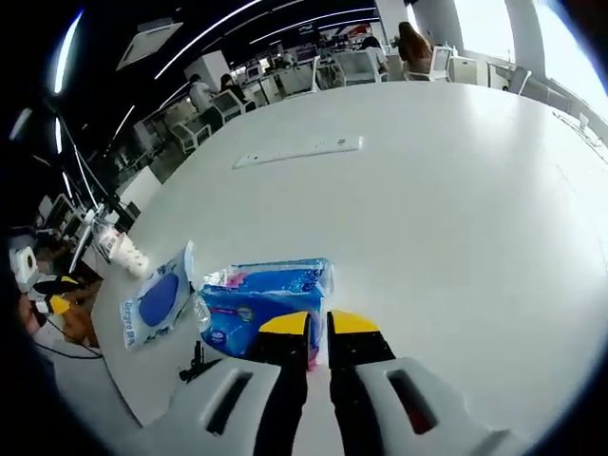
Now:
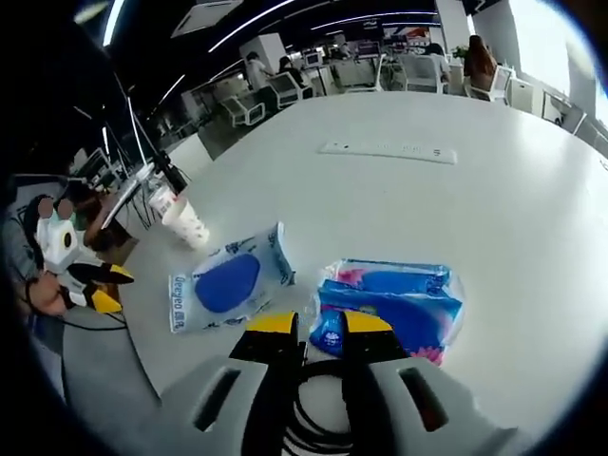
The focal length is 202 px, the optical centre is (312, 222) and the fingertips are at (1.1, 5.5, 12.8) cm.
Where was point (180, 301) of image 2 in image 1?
[130, 322]
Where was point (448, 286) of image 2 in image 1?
[319, 279]
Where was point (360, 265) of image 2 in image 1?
[246, 269]
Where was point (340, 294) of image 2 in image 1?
[217, 296]
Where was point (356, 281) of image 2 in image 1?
[238, 284]
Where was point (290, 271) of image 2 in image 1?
[189, 281]
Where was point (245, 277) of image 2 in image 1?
[169, 293]
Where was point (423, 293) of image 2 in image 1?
[289, 289]
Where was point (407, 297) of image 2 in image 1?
[270, 295]
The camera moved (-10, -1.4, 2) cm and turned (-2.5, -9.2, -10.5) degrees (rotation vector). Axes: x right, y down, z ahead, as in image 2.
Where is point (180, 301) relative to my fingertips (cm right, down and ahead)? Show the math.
Same point in image 1: (130, 322)
Lens distortion: too large to triangulate
Depth ≈ 23.2 cm
Right of the camera ≈ -19.5 cm
Down from the camera ≈ 11.7 cm
From the fingertips = (right, down, depth) − fingertips = (-19.5, 11.7, 23.2) − (1.1, 5.5, 12.8) = (-20.6, 6.2, 10.4) cm
If I closed now, would that point be between the fingertips? no
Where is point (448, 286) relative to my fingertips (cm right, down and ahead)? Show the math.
Same point in image 1: (319, 279)
Lens distortion: too large to triangulate
Depth ≈ 15.4 cm
Right of the camera ≈ 13.1 cm
Down from the camera ≈ 6.2 cm
From the fingertips = (right, down, depth) − fingertips = (13.1, 6.2, 15.4) − (1.1, 5.5, 12.8) = (12.0, 0.7, 2.6) cm
If I closed now, would that point be between the fingertips? no
